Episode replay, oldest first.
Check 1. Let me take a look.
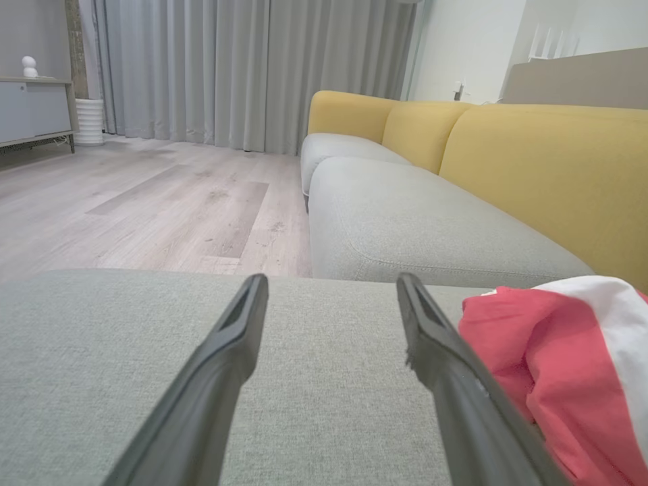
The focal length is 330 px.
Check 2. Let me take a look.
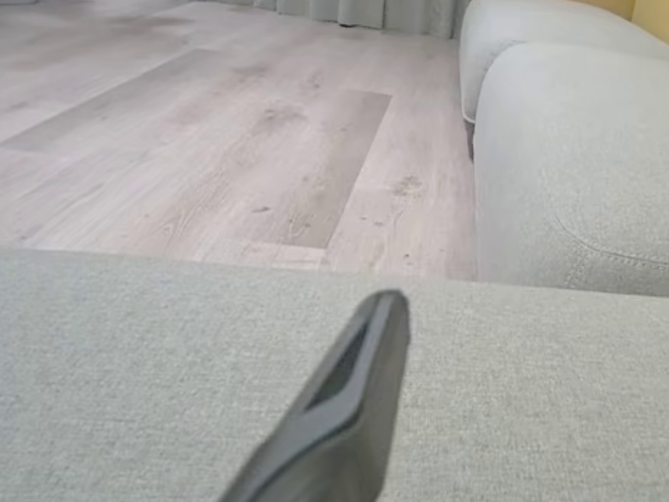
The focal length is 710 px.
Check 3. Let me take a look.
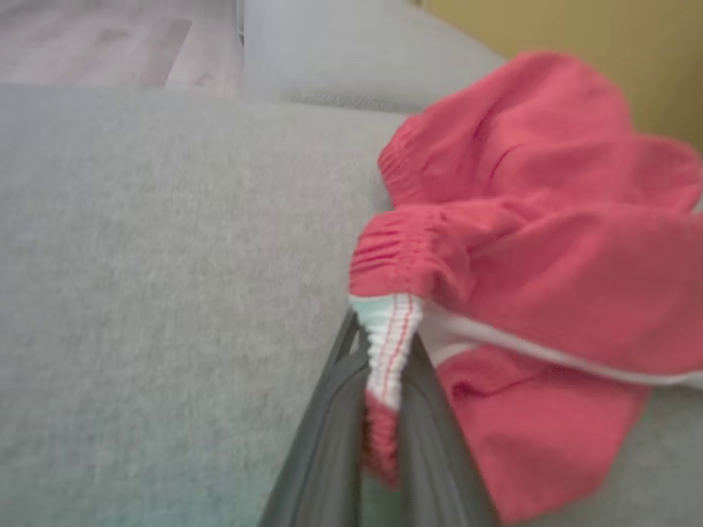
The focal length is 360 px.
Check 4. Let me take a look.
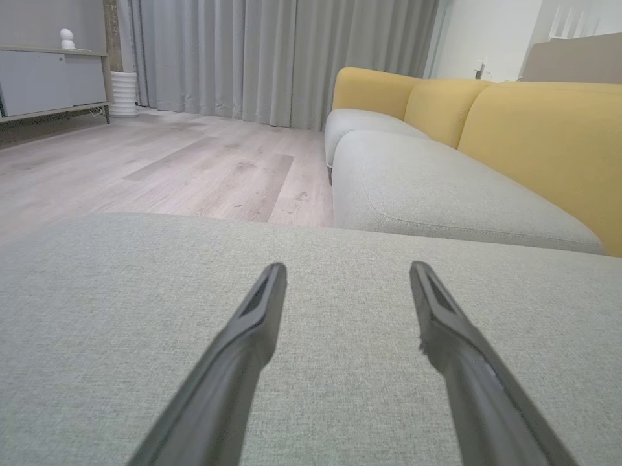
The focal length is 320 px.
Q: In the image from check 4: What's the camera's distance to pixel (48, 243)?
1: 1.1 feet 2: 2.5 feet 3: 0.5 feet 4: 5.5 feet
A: 1
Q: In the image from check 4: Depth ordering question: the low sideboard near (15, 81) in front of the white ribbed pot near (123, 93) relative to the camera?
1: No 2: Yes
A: 2
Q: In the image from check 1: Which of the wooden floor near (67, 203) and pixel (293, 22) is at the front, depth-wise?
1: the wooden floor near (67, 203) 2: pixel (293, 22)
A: 1
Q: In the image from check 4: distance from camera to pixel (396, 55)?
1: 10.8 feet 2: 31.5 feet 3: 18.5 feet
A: 1
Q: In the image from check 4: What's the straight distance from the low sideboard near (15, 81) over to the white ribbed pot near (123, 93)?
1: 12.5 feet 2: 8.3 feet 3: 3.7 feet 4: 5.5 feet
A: 3
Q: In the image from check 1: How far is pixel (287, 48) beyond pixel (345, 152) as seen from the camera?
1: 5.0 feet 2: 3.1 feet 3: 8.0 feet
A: 1
